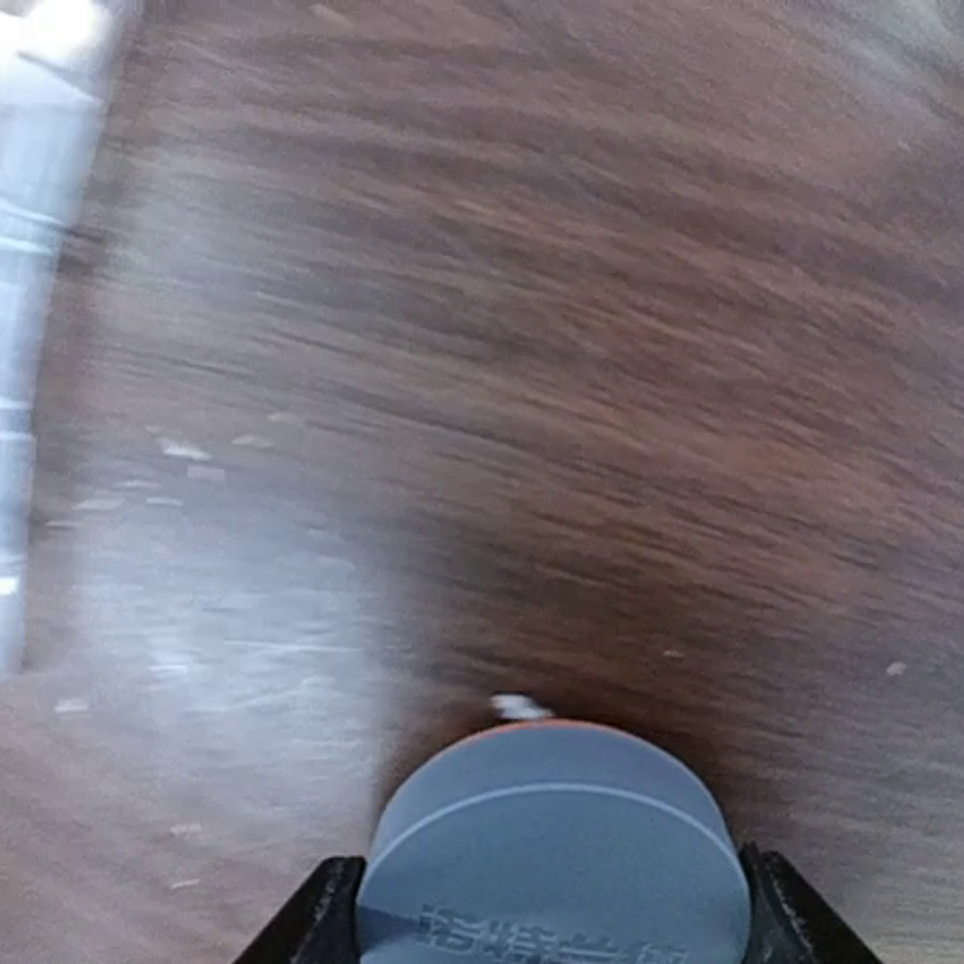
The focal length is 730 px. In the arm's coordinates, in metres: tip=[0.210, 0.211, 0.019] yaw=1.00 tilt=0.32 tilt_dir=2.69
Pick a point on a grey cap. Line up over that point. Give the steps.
Grey cap: pixel (557, 879)
Spot straight below the gripper: (553, 893)
Error right in the image ≈ 0.001 m
Error up in the image ≈ 0.013 m
Image right, in the arm's axes = (cos(yaw), sin(yaw)) = (cos(1.00), sin(1.00)) = (0.540, 0.841)
Image up, in the arm's axes = (-sin(yaw), cos(yaw)) = (-0.841, 0.540)
Move = error right × image right + error up × image up = 0.001 × (0.540, 0.841) + 0.013 × (-0.841, 0.540) = (-0.010, 0.008) m
New position = tip + move = (0.210, 0.211) + (-0.010, 0.008) = (0.200, 0.219) m
Distance to move = √((-0.010)² + 0.008²) = 0.013 m
Lined up already (within 0.02 m)? 0.013 < 0.02, so yes
